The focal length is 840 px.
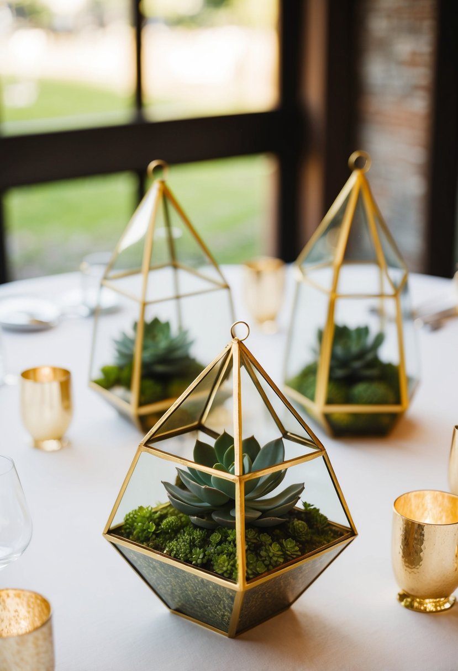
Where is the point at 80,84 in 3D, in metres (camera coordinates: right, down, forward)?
(-0.58, -0.98, 3.30)

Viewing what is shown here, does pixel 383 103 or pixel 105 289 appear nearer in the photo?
pixel 105 289

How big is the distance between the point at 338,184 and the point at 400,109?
450 mm

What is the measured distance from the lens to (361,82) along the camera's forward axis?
146 inches

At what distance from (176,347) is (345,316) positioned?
10.2 inches

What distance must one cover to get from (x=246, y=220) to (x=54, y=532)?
10.4ft

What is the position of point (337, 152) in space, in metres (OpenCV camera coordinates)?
(0.49, -0.82, 3.77)

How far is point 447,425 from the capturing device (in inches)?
51.8

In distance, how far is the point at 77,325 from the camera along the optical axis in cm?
173

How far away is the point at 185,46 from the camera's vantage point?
3506mm

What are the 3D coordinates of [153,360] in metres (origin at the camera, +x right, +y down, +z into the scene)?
(-0.11, 0.04, 1.27)

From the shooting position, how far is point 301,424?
845 millimetres

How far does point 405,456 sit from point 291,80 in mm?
2886

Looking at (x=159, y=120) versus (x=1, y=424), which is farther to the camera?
(x=159, y=120)

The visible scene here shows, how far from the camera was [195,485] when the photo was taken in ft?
2.61

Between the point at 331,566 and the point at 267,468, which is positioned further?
the point at 331,566

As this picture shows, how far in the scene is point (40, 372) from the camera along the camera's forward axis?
4.31 feet

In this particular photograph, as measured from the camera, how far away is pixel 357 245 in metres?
1.28

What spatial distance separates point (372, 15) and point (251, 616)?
10.7 feet

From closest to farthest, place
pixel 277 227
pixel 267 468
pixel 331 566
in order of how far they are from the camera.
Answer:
1. pixel 267 468
2. pixel 331 566
3. pixel 277 227

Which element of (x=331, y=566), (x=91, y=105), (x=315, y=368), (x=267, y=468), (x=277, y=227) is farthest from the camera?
(x=277, y=227)

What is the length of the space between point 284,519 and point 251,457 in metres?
0.07

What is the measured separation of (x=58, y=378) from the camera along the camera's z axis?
4.29ft
